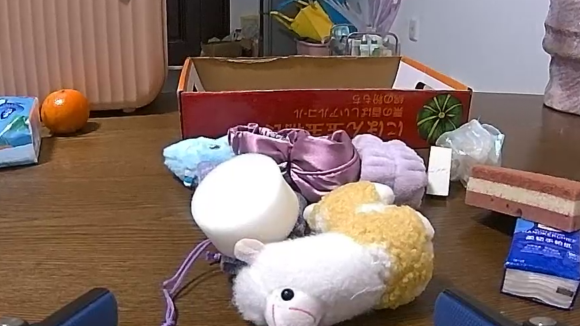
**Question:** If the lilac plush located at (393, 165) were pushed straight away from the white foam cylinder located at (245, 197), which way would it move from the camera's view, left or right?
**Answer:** right

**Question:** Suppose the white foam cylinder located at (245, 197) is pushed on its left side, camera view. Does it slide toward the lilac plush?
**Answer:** yes

